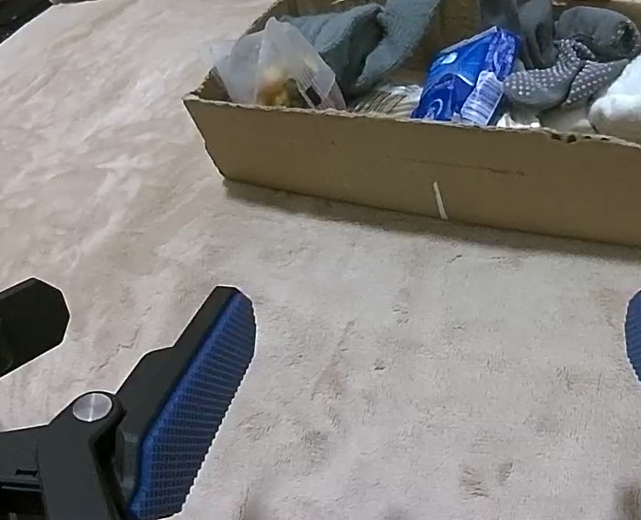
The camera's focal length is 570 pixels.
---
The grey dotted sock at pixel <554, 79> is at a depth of 244 mm.
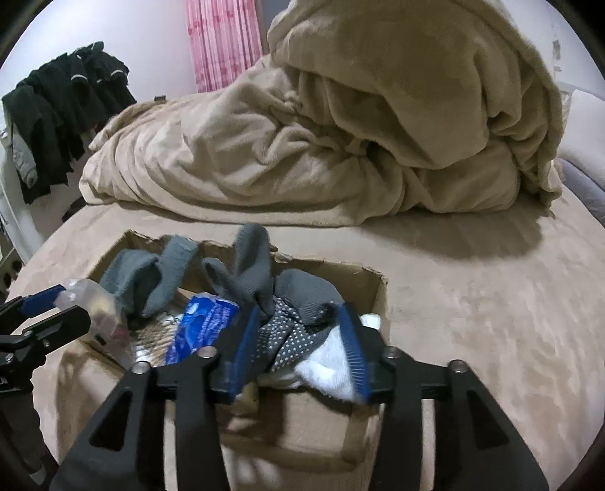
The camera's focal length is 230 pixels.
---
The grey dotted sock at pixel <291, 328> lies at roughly 132 mm from the camera.
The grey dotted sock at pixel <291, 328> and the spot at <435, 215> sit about 290 mm from each other.
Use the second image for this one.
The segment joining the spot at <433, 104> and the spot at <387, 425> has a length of 245 mm.
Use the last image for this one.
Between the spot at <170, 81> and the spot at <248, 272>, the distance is 2902 mm.
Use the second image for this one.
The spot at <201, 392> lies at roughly 56 mm from the camera.
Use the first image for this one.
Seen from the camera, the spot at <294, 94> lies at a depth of 274 mm.
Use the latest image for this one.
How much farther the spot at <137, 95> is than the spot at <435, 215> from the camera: 1188 mm.
